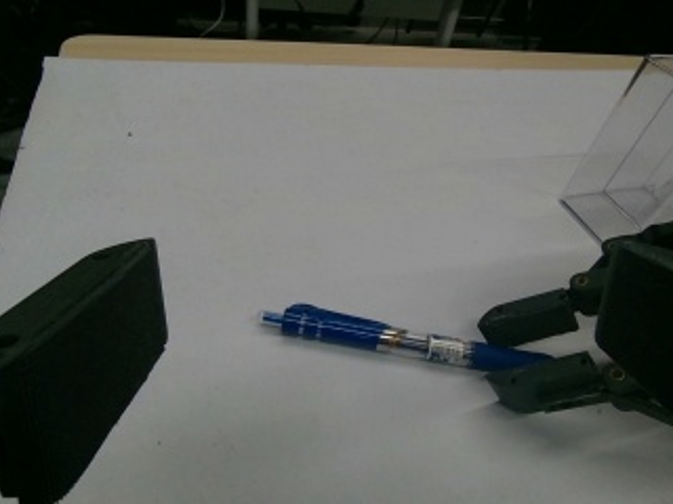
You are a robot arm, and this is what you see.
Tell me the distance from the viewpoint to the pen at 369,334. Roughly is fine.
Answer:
8 inches
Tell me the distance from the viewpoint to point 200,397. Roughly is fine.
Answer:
7 inches
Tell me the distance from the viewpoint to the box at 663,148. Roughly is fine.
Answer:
9 inches
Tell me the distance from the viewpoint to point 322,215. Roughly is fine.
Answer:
11 inches
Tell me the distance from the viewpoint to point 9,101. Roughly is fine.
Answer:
52 inches
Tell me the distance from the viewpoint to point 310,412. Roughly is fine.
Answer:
7 inches
